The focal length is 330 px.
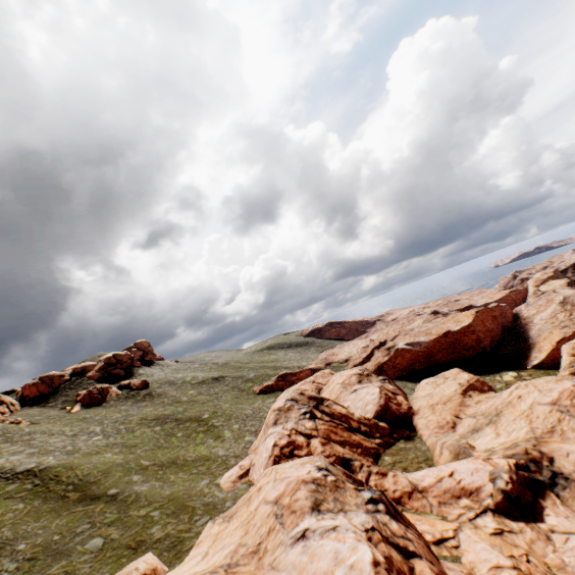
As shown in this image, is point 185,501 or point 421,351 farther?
point 421,351

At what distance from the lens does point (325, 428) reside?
33801mm

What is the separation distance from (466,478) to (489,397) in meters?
18.3

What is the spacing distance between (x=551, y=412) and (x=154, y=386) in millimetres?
62918

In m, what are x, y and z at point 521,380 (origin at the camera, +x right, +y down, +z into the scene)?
(36.46, 14.96, 52.46)

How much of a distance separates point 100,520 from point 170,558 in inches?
319

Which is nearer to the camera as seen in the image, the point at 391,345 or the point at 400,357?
the point at 400,357

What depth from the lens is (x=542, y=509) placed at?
2350 centimetres

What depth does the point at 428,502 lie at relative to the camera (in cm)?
2611

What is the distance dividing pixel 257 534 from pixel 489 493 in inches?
699

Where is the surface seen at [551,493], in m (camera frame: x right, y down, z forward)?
(19.56, 15.56, 24.80)

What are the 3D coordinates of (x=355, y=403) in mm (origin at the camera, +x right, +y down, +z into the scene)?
(9131, 16130, 44686)

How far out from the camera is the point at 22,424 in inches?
1876

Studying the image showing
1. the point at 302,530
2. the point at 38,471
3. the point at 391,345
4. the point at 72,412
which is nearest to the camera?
the point at 302,530

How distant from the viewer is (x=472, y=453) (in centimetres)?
2967

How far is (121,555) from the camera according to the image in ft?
73.7

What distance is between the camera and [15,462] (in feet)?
110

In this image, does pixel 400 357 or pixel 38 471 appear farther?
pixel 400 357

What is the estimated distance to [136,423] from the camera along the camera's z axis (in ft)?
161

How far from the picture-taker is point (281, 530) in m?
18.7

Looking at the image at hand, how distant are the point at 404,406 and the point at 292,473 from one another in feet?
84.4

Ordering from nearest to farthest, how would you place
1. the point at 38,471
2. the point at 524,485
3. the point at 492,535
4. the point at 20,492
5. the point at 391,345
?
the point at 492,535, the point at 524,485, the point at 20,492, the point at 38,471, the point at 391,345

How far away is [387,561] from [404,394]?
35820 mm
